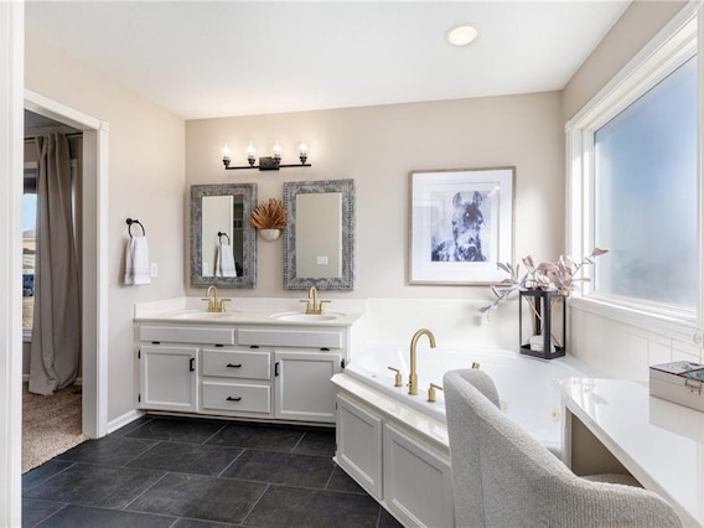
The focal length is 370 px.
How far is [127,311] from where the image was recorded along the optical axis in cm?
286

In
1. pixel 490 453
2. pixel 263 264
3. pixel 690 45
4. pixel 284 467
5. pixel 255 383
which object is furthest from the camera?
pixel 263 264

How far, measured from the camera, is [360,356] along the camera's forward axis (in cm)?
261

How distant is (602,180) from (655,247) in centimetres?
76

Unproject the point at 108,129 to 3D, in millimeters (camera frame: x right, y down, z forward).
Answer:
(-1728, -957, 2677)

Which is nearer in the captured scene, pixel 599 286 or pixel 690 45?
pixel 690 45

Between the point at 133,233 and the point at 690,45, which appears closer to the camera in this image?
the point at 690,45

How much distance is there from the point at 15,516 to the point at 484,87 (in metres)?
3.24

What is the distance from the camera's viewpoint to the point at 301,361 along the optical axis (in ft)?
8.71

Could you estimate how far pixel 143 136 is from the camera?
9.84 ft

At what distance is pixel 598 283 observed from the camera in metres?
2.36

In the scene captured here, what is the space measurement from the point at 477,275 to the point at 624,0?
71.7 inches

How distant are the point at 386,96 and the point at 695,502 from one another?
114 inches

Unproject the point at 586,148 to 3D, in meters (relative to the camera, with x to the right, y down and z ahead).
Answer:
(1.63, -0.80, 2.46)

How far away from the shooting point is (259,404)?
2718mm

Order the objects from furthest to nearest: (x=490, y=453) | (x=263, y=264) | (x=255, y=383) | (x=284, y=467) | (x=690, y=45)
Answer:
(x=263, y=264) > (x=255, y=383) > (x=284, y=467) > (x=690, y=45) > (x=490, y=453)

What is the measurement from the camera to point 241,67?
2510 millimetres

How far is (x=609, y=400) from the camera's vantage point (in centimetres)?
105

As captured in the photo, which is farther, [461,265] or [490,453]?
[461,265]

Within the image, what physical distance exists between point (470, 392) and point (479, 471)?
0.17 m

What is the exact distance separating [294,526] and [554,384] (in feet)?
4.41

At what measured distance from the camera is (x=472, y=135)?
2.89 metres

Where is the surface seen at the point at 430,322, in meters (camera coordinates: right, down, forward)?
(0.64, 0.48, 2.94)
